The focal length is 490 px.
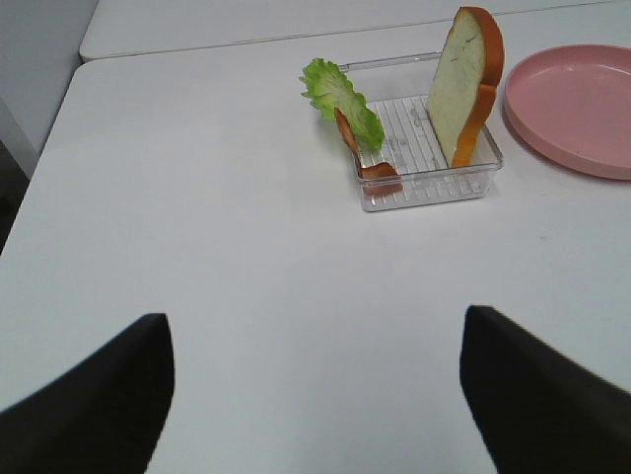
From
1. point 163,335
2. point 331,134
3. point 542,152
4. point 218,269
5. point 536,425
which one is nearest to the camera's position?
point 536,425

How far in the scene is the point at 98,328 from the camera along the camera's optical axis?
16.08 inches

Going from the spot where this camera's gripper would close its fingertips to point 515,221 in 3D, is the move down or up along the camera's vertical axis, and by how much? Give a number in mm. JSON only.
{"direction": "up", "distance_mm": 26}

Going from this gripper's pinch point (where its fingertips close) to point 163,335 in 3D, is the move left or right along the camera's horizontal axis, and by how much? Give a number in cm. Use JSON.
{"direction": "left", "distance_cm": 3.5}

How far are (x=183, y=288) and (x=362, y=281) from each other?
0.514 ft

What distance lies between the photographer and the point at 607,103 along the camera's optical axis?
55.1 cm

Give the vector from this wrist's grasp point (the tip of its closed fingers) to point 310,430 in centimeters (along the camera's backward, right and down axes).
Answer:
(-22.3, -0.3, 11.9)

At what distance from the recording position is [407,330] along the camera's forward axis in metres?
0.390

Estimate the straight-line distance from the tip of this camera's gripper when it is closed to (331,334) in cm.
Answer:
27.9

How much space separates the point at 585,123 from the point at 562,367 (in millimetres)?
523

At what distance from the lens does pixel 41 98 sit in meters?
0.596

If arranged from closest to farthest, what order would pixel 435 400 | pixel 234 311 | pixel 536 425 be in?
1. pixel 536 425
2. pixel 435 400
3. pixel 234 311

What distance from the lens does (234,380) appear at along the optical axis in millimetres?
371

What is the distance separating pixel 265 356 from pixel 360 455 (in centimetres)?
10.0

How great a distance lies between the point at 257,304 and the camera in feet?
1.357

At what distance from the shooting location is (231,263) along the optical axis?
0.444 m

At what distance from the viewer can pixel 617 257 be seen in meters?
0.424

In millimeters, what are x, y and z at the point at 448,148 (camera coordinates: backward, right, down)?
(-501, 138, -69)

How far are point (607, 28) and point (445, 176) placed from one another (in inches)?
16.37

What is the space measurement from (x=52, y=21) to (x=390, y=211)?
517 mm

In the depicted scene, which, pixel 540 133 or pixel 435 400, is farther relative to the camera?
pixel 540 133

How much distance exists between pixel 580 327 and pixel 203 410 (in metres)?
0.295

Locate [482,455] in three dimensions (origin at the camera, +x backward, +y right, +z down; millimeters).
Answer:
(-327, 112, 160)

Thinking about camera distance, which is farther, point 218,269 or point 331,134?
point 331,134

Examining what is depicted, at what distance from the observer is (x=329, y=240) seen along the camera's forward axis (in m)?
0.454

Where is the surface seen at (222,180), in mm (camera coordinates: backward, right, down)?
(-516, -97, -37)

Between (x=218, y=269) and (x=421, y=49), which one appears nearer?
(x=218, y=269)
